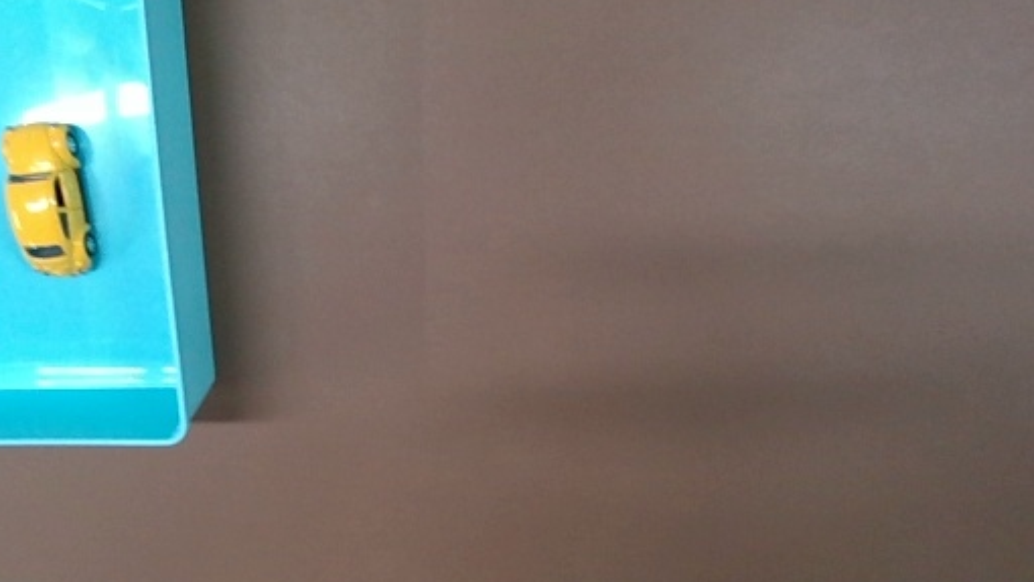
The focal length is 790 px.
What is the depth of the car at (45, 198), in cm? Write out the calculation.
True span ≈ 10.2 cm
Opposite edges: (33, 125), (58, 275)
Apparent span = √((58 - 33)² + (275 - 125)²) = 152 px
Distance = focal length × true span / apparent span = 790 × 10.2 / 152 = 53.0 cm
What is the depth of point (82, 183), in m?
0.56
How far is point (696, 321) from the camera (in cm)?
57.9
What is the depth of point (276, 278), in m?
0.58
